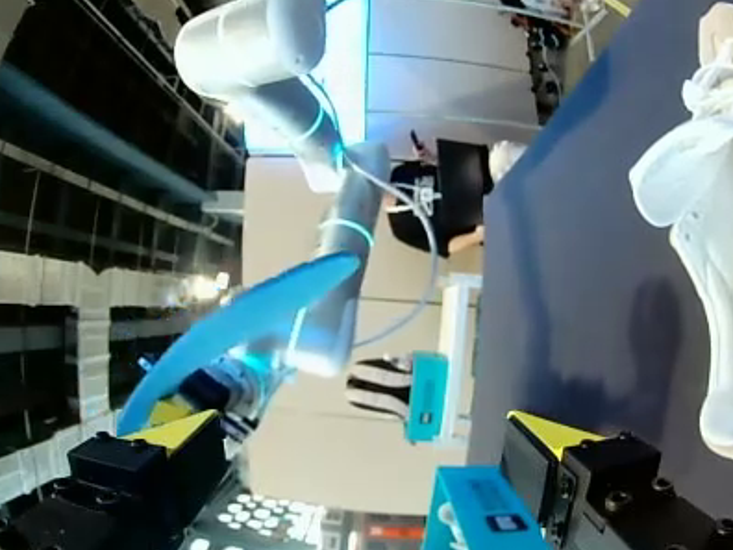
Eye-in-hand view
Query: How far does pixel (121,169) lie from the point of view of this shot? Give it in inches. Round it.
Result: 169 in.
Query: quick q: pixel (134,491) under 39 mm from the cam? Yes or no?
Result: No.
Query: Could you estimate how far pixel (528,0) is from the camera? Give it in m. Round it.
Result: 1.81 m.
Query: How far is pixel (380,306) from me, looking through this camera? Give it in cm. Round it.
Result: 231 cm.
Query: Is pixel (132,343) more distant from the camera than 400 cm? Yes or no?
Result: Yes.
